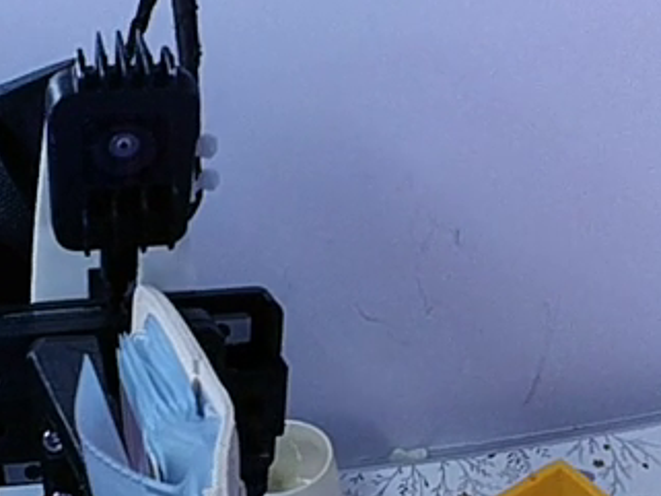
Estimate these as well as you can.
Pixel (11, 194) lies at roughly twenty-four centimetres from the camera.
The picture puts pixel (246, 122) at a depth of fifty-six centimetres.
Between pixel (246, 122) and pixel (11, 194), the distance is thirty-four centimetres.
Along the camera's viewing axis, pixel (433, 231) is sixty-one centimetres out.
